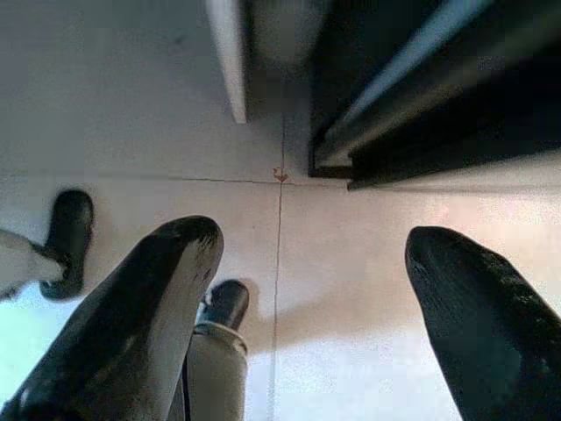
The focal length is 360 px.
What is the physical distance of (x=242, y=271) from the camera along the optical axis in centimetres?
66.6

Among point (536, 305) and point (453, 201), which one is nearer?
point (536, 305)

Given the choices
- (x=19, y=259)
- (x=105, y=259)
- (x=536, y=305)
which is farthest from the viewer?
(x=105, y=259)

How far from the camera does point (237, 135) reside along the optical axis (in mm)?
654

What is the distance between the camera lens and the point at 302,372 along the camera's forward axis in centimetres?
68.5

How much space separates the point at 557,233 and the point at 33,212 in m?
0.99

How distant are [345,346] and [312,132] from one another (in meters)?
0.41

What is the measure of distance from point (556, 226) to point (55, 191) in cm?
95.1

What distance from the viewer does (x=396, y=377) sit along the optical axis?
68.4cm

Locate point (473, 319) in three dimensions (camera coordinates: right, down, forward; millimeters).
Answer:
(38, 22, 70)

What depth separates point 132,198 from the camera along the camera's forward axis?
2.020ft

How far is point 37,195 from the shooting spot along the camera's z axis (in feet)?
2.05

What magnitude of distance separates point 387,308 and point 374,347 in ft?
0.26

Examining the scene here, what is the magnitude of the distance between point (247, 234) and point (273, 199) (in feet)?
0.27

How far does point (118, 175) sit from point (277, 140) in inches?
11.32

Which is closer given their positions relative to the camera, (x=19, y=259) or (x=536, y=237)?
(x=19, y=259)

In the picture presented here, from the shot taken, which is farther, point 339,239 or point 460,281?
point 339,239

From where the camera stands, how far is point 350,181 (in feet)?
2.08

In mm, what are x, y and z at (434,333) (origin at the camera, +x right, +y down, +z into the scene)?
(38, 31, 87)

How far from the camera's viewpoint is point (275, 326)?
0.66 metres

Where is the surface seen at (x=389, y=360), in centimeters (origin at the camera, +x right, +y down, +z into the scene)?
(21.1, 29.7, 68.2)

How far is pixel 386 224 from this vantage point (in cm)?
68.2

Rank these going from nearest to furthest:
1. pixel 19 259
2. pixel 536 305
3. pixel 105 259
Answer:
pixel 536 305
pixel 19 259
pixel 105 259
